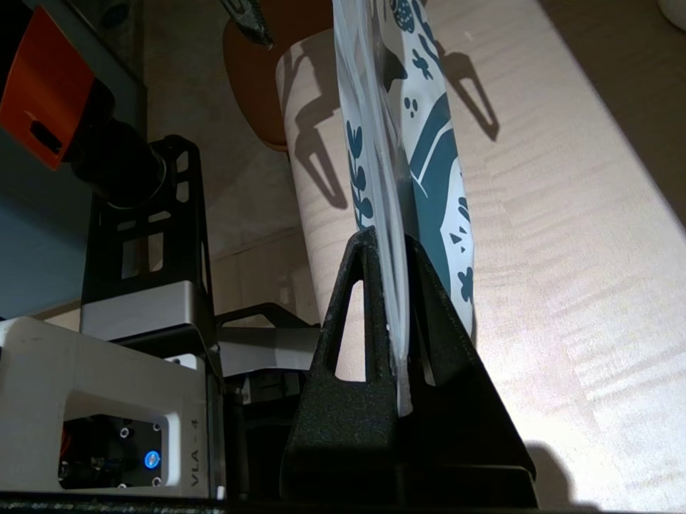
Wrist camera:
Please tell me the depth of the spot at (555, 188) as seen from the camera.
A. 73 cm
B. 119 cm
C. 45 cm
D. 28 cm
D.
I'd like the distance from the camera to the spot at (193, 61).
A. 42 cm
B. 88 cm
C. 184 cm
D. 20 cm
C.
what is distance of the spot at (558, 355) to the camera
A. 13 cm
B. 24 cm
B.
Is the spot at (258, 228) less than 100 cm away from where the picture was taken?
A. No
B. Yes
A.
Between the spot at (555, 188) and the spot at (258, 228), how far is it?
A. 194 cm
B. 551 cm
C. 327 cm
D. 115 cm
D.
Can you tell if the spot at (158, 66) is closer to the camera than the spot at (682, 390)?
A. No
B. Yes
A.
